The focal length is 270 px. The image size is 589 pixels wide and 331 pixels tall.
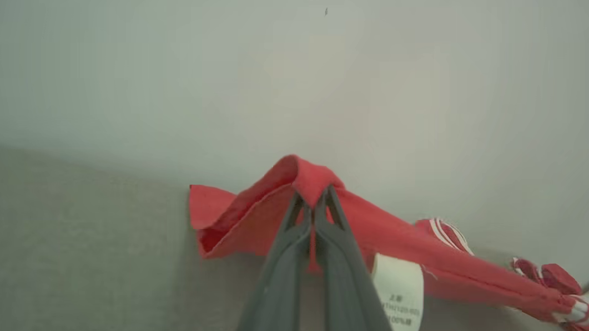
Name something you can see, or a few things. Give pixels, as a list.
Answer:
- white care label (400, 296)

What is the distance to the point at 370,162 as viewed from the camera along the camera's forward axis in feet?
1.687

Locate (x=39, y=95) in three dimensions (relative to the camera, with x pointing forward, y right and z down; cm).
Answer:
(37.9, -35.1, -9.7)

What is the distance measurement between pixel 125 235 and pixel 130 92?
0.234 m

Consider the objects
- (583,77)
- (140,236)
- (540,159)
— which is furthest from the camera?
(540,159)

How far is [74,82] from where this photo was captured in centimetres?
38.0

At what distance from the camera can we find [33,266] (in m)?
0.198

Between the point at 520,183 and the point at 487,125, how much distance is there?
22.2cm

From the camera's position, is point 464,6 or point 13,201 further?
point 464,6

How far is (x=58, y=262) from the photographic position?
20.8cm

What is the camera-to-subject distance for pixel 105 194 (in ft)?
0.982

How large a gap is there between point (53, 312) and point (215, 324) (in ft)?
0.356

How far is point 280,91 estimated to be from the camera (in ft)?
1.407

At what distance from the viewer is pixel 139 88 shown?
1.302 ft

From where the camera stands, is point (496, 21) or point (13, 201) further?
point (496, 21)

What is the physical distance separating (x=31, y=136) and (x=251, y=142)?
12.52 inches

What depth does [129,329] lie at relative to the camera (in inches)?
7.19

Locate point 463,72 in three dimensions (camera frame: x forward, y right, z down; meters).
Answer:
(0.464, 0.299, -0.164)
